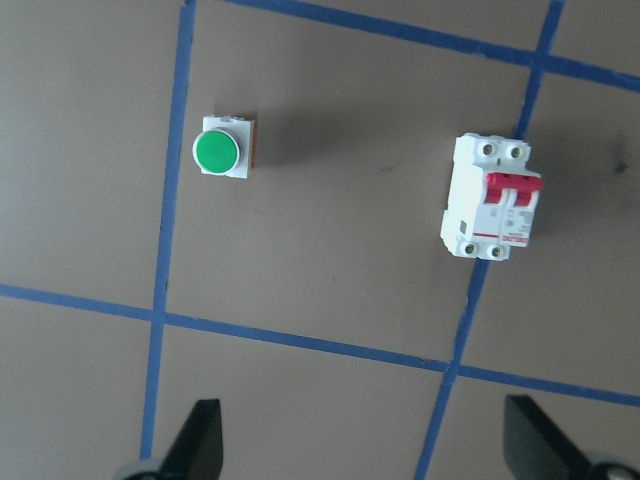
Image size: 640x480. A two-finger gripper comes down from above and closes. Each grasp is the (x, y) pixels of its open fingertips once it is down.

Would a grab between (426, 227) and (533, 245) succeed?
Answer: Yes

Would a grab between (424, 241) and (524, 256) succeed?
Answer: Yes

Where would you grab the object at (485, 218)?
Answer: [[436, 202], [541, 205]]

